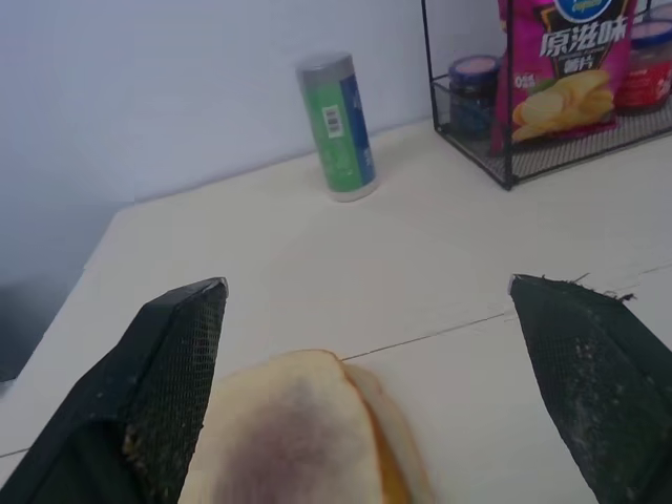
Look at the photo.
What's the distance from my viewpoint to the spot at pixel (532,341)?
3.6 inches

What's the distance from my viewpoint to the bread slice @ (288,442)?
8.7 inches

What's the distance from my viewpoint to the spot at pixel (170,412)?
2.7 inches

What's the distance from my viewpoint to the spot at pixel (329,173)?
18.6 inches

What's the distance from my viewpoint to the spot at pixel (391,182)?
19.3 inches

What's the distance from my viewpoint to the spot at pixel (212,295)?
3.7 inches

